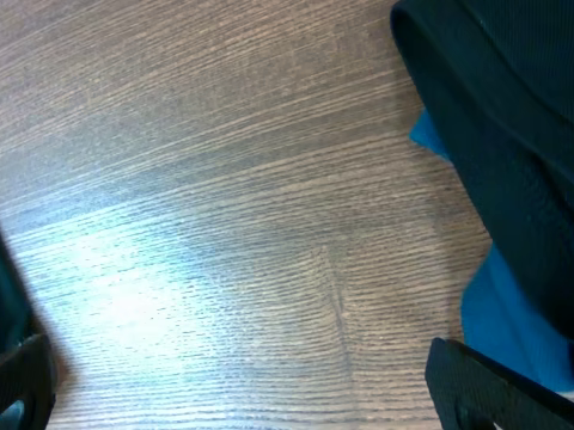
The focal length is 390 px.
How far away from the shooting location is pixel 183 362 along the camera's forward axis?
0.19 m

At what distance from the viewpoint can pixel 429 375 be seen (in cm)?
10.0

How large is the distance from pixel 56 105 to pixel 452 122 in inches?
8.76

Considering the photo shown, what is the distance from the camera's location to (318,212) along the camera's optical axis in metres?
0.18

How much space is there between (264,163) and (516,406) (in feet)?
0.46

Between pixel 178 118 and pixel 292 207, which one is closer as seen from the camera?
pixel 292 207

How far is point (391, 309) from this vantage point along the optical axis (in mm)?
168

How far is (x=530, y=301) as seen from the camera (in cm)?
13.4

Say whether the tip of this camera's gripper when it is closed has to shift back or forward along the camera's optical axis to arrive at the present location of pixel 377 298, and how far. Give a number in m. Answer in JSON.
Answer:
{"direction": "forward", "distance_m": 0.076}

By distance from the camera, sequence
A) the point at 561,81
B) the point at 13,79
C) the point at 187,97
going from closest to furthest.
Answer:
the point at 561,81 < the point at 187,97 < the point at 13,79

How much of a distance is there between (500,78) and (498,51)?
1.0 centimetres

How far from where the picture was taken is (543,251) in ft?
0.43

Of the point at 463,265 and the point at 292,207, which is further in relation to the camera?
the point at 292,207

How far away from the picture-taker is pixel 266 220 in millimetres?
187

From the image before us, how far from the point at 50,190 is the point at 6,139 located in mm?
56

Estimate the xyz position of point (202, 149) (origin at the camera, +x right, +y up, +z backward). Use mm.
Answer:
(-44, 34, -199)

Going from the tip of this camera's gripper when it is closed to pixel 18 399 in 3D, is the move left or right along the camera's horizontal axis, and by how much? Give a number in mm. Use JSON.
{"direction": "left", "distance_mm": 45}

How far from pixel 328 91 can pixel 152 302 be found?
0.456ft

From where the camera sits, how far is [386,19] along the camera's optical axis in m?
0.18

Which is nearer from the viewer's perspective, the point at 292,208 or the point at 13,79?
the point at 292,208

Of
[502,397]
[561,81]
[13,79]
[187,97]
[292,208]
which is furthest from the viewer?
[13,79]

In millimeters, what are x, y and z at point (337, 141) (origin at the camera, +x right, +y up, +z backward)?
(23, 34, -180)

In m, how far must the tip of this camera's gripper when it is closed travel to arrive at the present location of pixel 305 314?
0.09

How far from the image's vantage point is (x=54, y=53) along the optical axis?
23.3 cm

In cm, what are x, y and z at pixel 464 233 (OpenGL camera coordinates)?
(7.1, -0.7, -16.4)

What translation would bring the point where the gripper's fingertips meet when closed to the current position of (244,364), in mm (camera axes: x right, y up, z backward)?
(-11, -37, -89)

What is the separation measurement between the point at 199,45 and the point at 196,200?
8.4 cm
